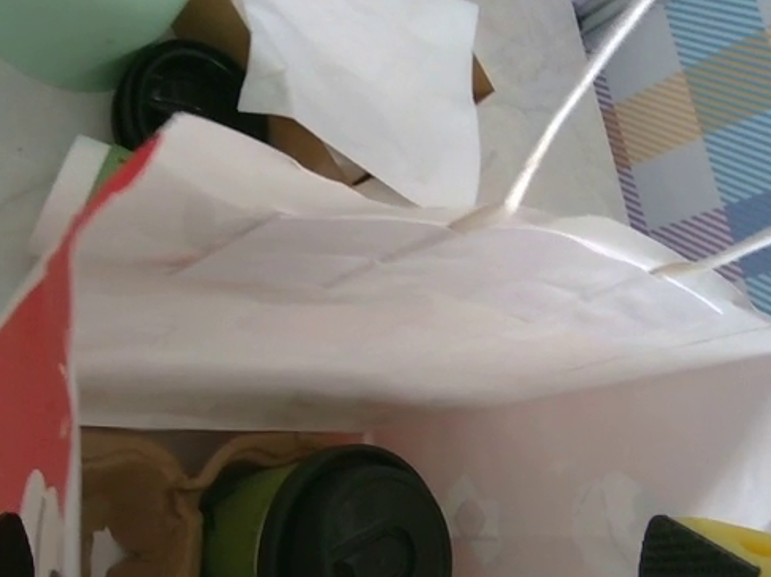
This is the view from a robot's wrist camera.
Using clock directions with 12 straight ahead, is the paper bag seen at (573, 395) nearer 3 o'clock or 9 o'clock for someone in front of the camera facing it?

9 o'clock

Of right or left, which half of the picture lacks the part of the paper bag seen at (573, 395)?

left

